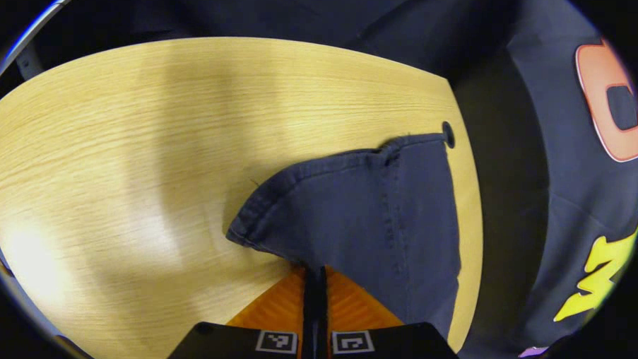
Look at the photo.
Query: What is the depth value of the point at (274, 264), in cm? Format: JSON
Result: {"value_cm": 15}
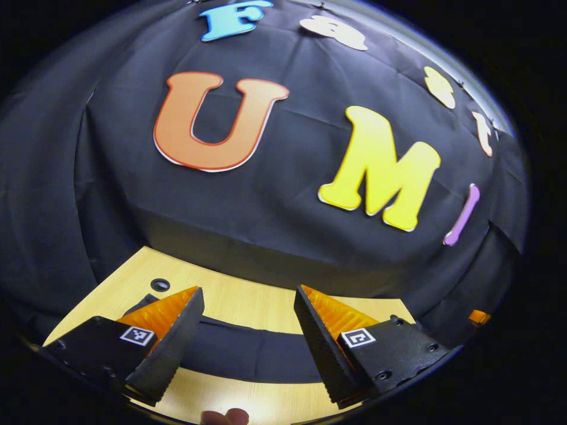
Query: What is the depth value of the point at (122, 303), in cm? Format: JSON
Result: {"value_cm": 27}
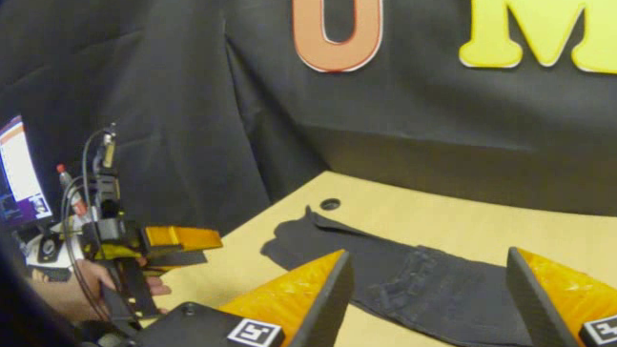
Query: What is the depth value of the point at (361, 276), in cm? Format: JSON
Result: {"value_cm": 50}
